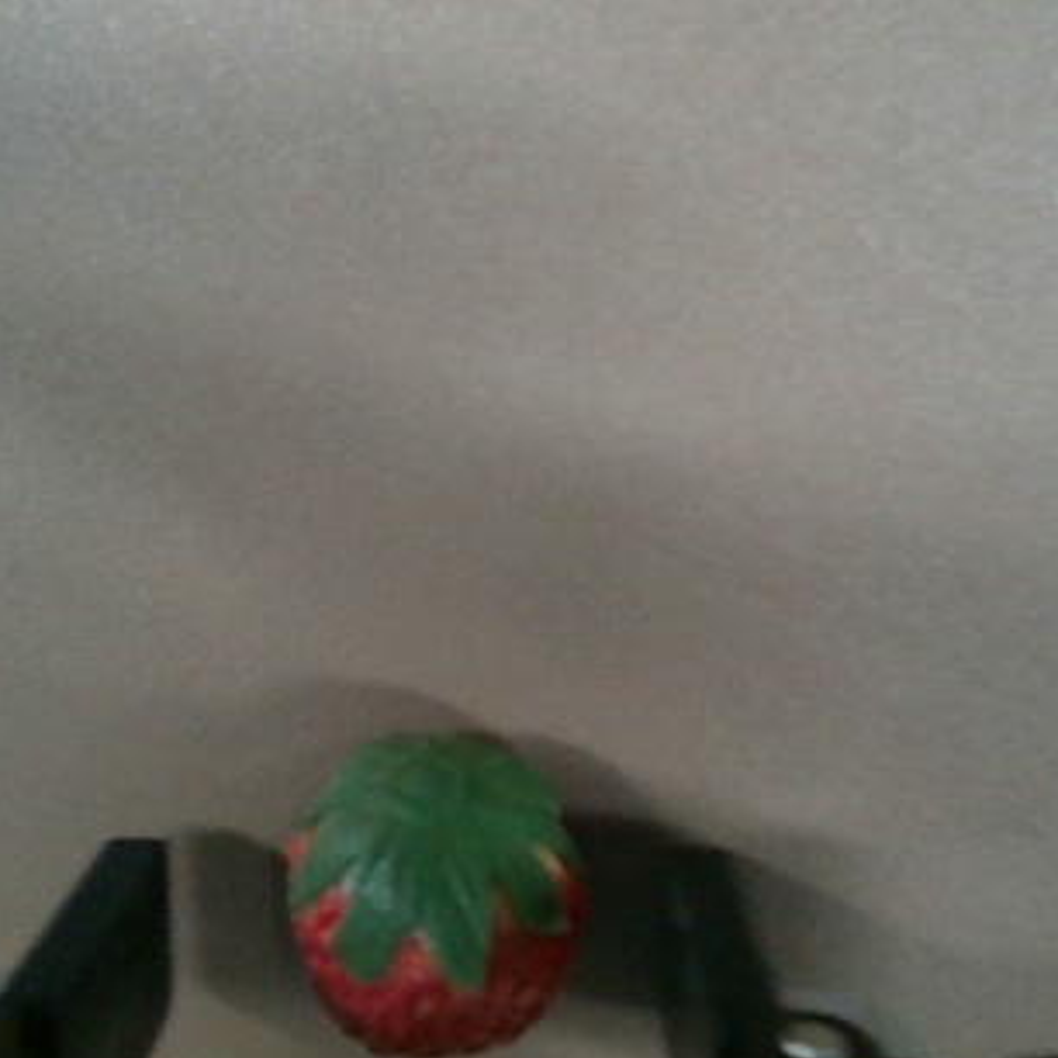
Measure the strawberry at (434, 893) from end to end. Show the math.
True span ≈ 3.2 cm
Endpoints: (388, 741), (482, 1048)
Apparent span = √((482 - 388)² + (1048 - 741)²) = 321 px
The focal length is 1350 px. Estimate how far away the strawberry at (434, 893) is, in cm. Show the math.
Depth = focal length · true span / apparent span = 1350 · 3.2 / 321 = 13.5 cm
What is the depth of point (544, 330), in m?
0.14
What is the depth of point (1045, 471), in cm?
13.5
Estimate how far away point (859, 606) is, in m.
0.14
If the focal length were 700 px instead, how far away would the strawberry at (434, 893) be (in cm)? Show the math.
Depth = focal length · true span / apparent span = 700 · 3.2 / 321 = 7.0 cm
